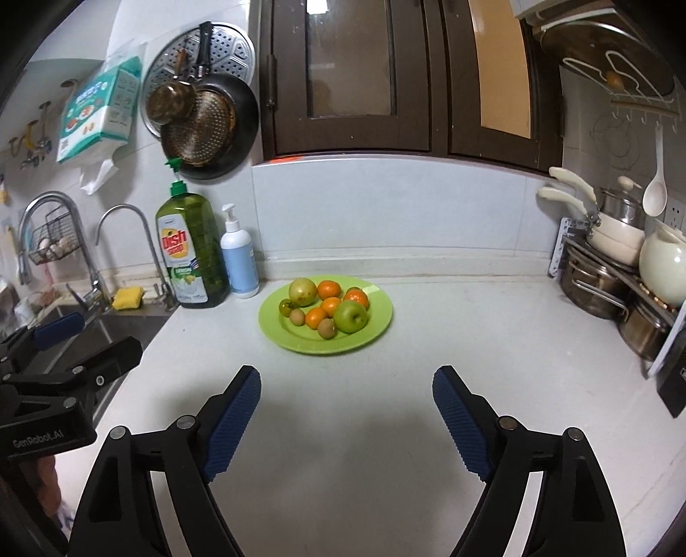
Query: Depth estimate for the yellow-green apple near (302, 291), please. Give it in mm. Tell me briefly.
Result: Relative to the camera, the yellow-green apple near (302, 291) sits at a depth of 442mm.
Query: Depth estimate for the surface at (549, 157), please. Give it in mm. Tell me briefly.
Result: Relative to the camera, the surface at (549, 157) sits at a depth of 468mm.
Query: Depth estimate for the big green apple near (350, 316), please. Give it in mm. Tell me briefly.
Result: Relative to the camera, the big green apple near (350, 316) sits at a depth of 376mm.
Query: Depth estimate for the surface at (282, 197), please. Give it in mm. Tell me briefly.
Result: Relative to the camera, the surface at (282, 197) sits at a depth of 491mm.
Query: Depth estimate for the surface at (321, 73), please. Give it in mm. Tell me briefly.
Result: Relative to the camera, the surface at (321, 73) sits at a depth of 422mm.
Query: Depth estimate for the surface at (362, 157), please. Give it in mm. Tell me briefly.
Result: Relative to the camera, the surface at (362, 157) sits at a depth of 469mm.
